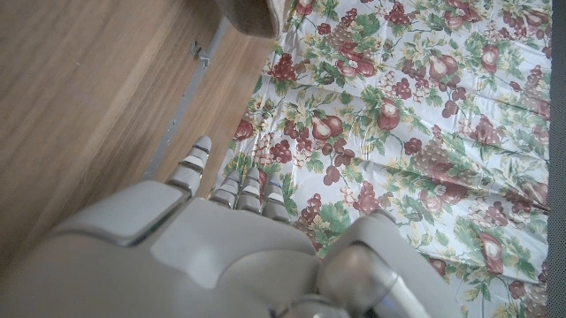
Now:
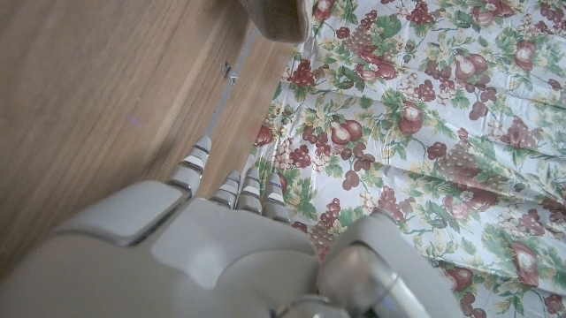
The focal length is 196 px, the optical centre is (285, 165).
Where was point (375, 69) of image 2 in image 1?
[355, 66]
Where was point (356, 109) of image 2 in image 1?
[337, 105]
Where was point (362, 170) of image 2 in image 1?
[342, 166]
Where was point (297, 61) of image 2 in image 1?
[278, 55]
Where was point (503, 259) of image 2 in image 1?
[472, 249]
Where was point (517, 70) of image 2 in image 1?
[483, 72]
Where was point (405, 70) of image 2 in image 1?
[383, 68]
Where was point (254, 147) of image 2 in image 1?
[233, 142]
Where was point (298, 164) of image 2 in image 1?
[279, 159]
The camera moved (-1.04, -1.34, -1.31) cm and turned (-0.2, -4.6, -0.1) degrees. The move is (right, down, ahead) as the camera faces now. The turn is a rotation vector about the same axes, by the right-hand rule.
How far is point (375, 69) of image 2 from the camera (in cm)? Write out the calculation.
In image 1: (355, 66)
Lens distortion: small, but non-square pixels can throw off triangulation
Depth: about 58.2 cm
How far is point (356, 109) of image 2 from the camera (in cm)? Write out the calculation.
In image 1: (337, 105)
Lens distortion: small
With the camera's turn undone = (337, 105) rotated by (0.2, 4.6, 0.1) degrees = (354, 103)
Shift in y = 103 - 109 = -6 px, too small to triangulate
Depth: about 55.4 cm
